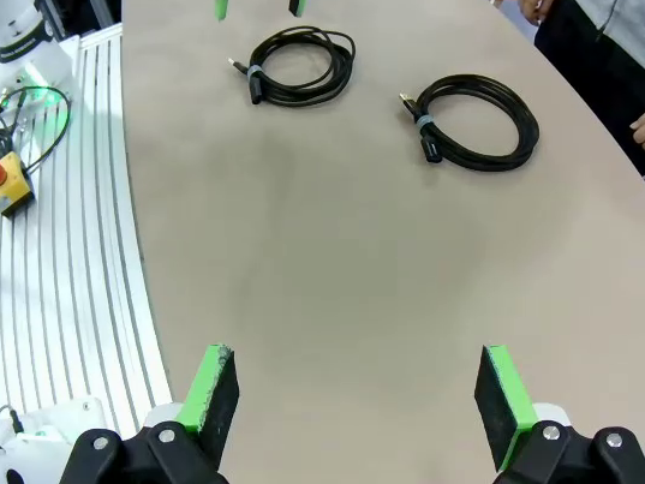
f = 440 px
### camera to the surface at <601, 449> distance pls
~81 millimetres

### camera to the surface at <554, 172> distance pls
~456 millimetres

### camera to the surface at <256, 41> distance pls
~570 millimetres

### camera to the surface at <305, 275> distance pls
~406 millimetres

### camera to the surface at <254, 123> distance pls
~495 millimetres

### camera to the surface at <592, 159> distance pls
~466 millimetres

